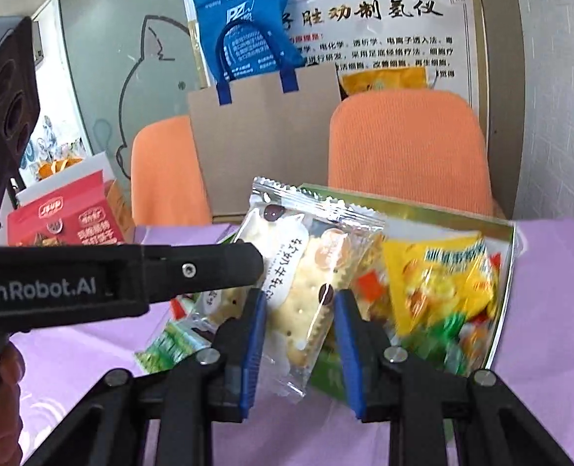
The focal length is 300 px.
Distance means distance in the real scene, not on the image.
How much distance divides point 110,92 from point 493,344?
155.7 centimetres

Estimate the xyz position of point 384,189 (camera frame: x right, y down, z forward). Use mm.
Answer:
(206, -92, 619)

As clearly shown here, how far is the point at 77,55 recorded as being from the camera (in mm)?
1061

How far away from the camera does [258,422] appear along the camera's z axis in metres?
0.209

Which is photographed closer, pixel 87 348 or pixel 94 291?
pixel 94 291

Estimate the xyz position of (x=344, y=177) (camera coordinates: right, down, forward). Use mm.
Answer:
(123, -120, 640)

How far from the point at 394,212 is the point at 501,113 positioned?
0.771m

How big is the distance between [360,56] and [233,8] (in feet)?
1.369

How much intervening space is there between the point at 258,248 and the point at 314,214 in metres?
0.030

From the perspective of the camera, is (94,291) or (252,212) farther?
(252,212)

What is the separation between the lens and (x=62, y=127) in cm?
135.5

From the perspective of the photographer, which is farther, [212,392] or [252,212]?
[252,212]

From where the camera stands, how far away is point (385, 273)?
9.42 inches

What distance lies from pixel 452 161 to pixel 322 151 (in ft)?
1.074

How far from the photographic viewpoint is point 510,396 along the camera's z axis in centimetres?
5.2

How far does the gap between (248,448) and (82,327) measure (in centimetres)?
28.8

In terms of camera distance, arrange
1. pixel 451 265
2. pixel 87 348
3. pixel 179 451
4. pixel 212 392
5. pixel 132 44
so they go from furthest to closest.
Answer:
pixel 132 44 → pixel 87 348 → pixel 451 265 → pixel 212 392 → pixel 179 451

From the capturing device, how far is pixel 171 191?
0.942 meters

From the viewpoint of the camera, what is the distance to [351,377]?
77mm

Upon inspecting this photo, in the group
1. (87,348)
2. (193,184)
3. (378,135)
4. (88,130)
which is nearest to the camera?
(87,348)

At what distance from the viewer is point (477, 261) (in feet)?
0.698

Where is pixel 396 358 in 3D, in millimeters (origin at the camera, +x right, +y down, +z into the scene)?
(30, 35, 75)

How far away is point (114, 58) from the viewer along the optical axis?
1.036m
